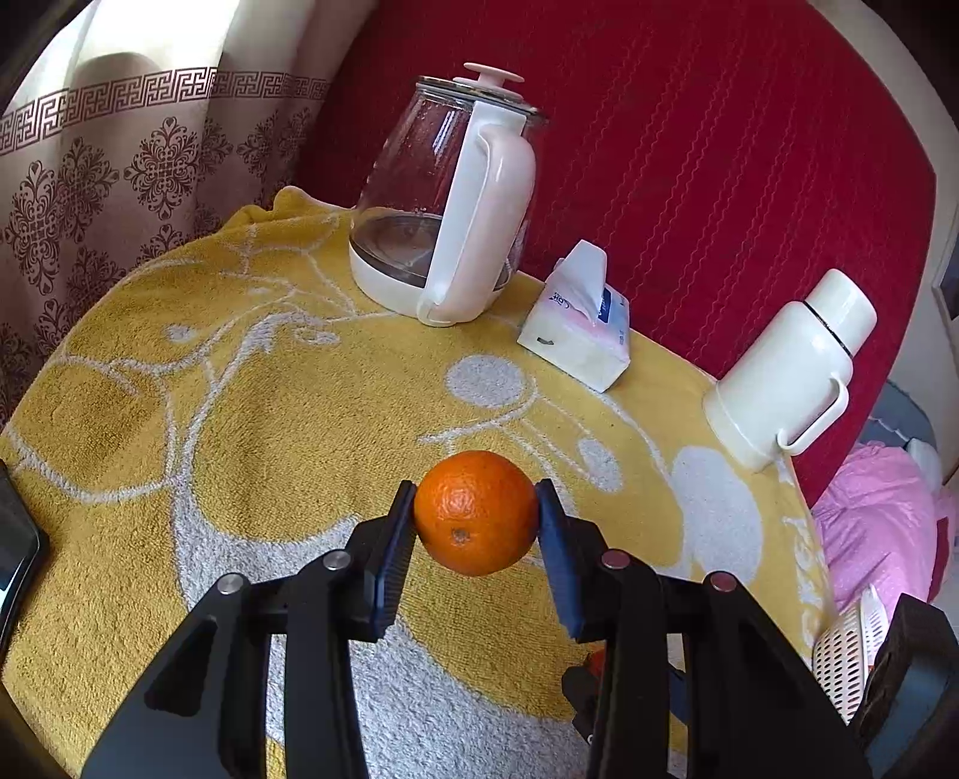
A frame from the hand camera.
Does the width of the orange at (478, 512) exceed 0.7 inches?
yes
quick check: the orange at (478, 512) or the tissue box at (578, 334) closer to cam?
the orange
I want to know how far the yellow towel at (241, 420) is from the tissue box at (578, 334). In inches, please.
about 9.8 inches
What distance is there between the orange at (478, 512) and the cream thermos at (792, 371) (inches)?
about 14.7 inches
